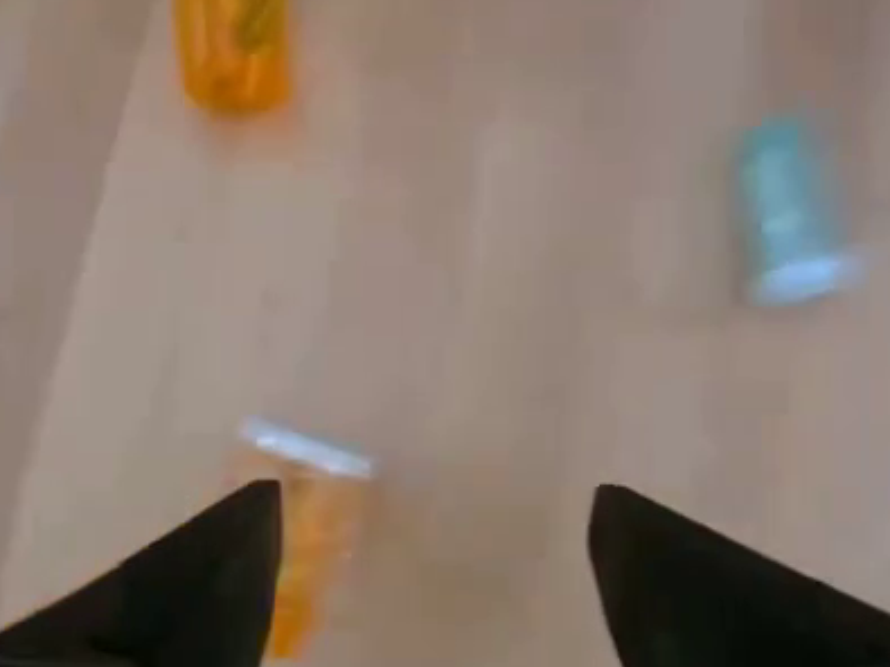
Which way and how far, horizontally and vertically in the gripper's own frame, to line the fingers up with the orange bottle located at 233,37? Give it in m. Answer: left: 0.060 m, then up: 0.088 m
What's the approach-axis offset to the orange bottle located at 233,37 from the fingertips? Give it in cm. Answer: 19.2 cm
